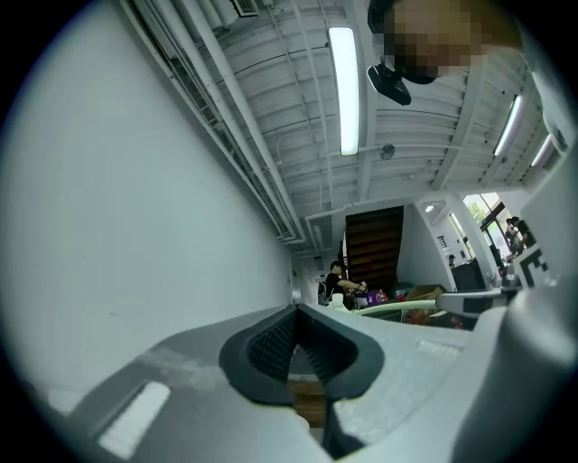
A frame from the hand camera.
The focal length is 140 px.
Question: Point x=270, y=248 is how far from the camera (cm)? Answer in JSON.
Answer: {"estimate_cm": 222.4}

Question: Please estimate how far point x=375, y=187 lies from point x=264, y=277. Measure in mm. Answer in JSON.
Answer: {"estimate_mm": 2253}

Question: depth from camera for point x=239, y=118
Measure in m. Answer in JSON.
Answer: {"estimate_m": 1.113}

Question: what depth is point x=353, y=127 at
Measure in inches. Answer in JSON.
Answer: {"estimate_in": 40.2}

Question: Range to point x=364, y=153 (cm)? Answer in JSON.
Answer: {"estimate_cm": 143.0}

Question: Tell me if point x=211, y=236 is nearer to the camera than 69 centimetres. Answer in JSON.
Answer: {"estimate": false}

